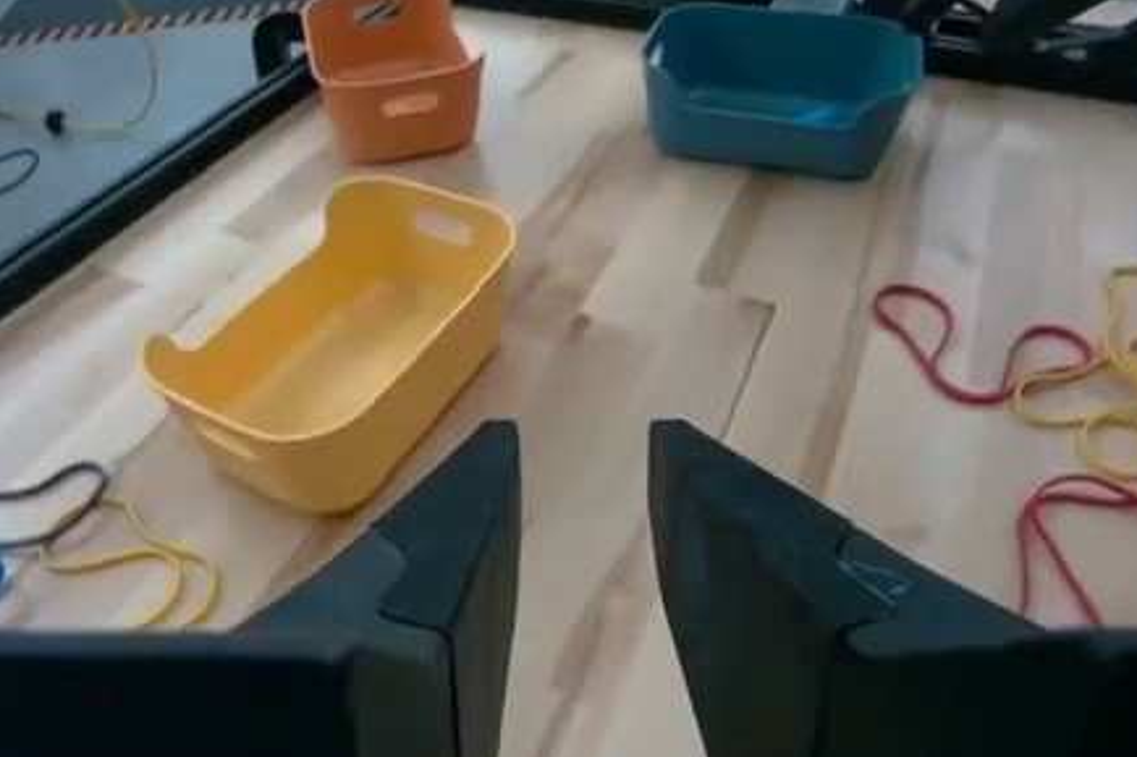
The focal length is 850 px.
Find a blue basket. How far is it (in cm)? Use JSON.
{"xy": [782, 87], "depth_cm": 55.2}
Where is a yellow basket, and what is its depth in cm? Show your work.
Pixel: (310, 391)
Endpoints: (214, 455), (504, 218)
Apparent span = sqrt((504 - 214)^2 + (455 - 218)^2) = 375 px
True span ≈ 15.8 cm
Distance = focal length * true span / apparent span = 850 * 15.8 / 375 = 35.8 cm
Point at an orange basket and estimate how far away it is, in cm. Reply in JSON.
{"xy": [370, 48], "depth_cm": 61.7}
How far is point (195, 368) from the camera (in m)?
0.355
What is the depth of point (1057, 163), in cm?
49.2
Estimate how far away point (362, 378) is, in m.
0.387
